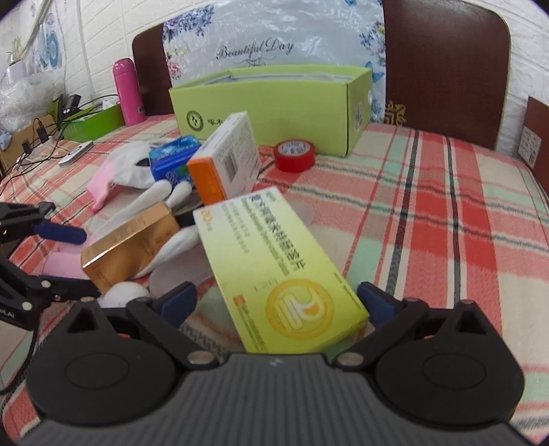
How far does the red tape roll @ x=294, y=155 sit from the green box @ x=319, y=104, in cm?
Around 6.3 centimeters, point to point.
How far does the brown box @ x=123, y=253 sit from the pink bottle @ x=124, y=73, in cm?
Around 61.1 centimeters, point to point.
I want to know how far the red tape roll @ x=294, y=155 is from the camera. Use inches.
The depth is 10.4 inches.
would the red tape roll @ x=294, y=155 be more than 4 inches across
no
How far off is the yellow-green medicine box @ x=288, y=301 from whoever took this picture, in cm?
Close to 11.7 centimeters.
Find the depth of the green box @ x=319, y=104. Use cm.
Close to 25.0 centimeters.
